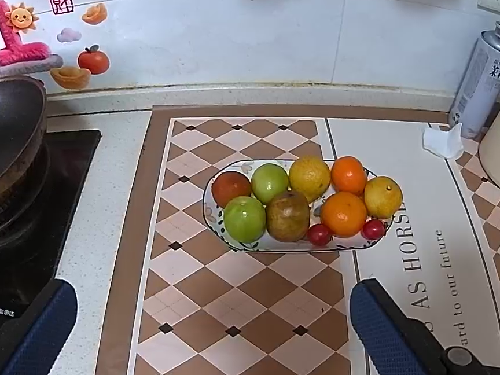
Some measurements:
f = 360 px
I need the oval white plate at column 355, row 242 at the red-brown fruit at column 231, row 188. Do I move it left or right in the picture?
Left

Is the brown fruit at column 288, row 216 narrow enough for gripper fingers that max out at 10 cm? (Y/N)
Y

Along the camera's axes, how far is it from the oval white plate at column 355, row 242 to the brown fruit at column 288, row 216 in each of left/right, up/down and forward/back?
Left 9.7 cm / up 3.9 cm / back 1.4 cm

